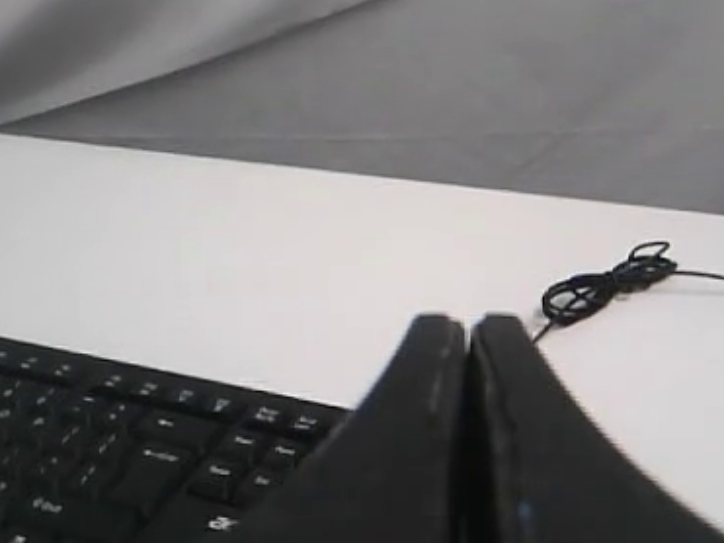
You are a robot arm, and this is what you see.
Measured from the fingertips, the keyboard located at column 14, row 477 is 0.34 m away.
